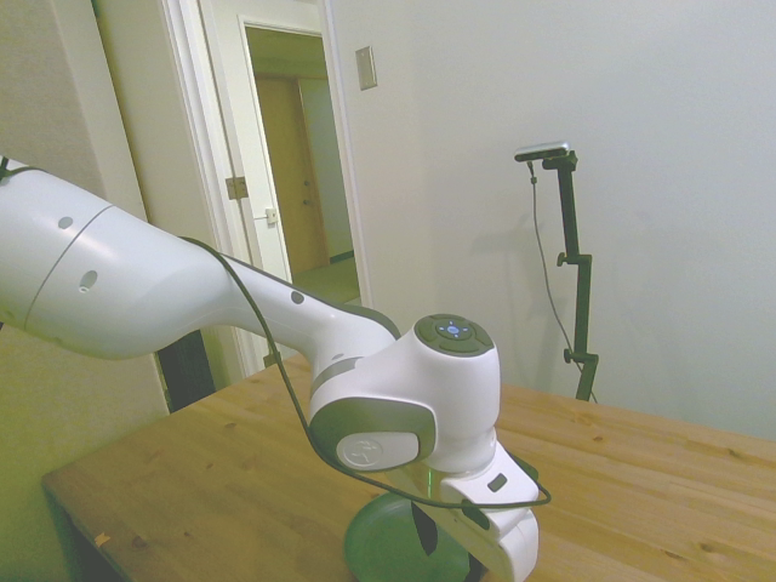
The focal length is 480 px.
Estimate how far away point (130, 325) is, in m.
0.332
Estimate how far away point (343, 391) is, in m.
0.401
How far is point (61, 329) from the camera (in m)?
0.322
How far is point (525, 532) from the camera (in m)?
0.439
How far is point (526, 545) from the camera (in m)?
0.438
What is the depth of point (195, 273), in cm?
37.1
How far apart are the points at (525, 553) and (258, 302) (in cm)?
34.1
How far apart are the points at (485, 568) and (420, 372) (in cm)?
25.2
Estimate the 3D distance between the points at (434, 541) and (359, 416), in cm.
30.7
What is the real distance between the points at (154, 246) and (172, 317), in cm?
5.3
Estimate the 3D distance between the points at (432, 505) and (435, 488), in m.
0.081
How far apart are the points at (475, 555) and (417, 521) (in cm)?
10.5
